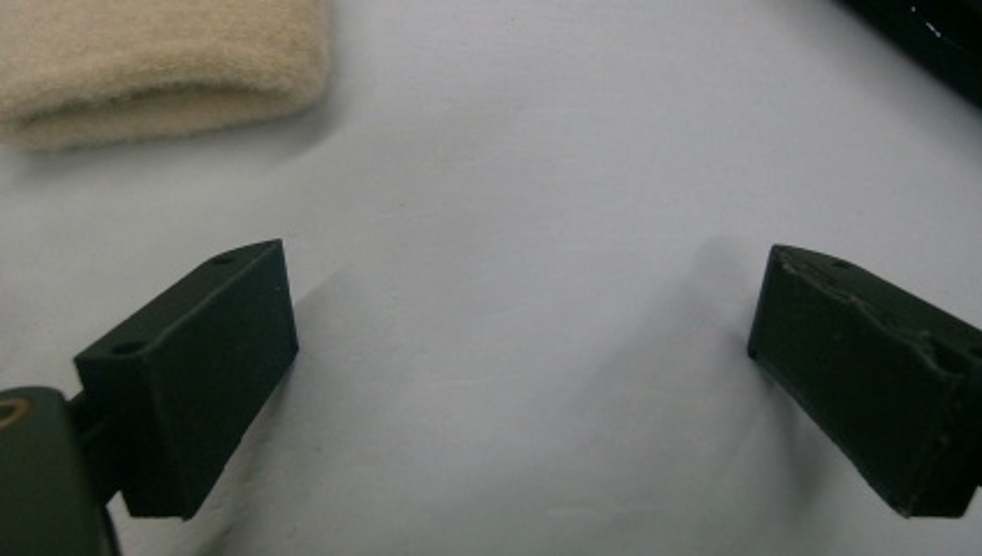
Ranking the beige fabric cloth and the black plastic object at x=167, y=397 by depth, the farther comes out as the beige fabric cloth.
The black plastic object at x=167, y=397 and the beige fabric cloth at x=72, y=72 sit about 7.8cm from each other.
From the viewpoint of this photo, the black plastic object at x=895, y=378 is 6.6cm away.
